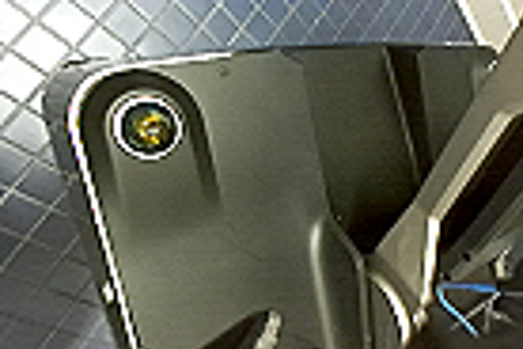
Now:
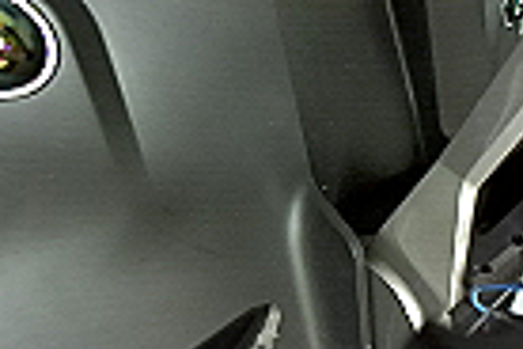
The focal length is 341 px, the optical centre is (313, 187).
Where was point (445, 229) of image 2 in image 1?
[418, 248]
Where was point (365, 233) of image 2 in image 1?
[366, 252]
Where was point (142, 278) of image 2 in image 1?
[215, 272]
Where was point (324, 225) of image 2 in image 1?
[336, 244]
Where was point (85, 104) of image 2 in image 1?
[191, 162]
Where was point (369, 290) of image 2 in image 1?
[369, 293]
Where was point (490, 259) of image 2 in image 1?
[449, 270]
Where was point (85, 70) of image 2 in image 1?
[193, 142]
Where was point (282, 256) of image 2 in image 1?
[306, 265]
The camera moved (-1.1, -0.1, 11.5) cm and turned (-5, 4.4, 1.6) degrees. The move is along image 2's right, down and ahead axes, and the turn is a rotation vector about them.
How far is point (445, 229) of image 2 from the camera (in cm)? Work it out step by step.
Same point in image 1: (418, 248)
Lens distortion: small
With the camera's turn undone = (418, 248) rotated by (5, -4.4, -1.6) degrees = (390, 214)
Shift in x = 390 - 445 = -55 px
Pixels from centre = 390 - 313 = 77 px
Depth = (focal length × move right - pixels from centre × move ahead) / shift = (341 × (-1.1) - 77 × 11.5) / (-55) = (-375.1 - 885.5) / (-55) = -1260.6 / (-55) = 22.9 cm
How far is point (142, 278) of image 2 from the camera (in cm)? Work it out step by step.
Same point in image 1: (215, 272)
Lens distortion: small
With the camera's turn undone = (215, 272) rotated by (5, -4.4, -1.6) degrees = (190, 246)
Shift in x = 190 - 142 = 48 px
Pixels from centre = 190 - 313 = -123 px
Depth = (focal length × move right - pixels from centre × move ahead) / shift = (341 × (-1.1) - (-123) × 11.5) / 48 = (-375.1 - (-1414.5)) / 48 = 1039.4 / 48 = 21.7 cm
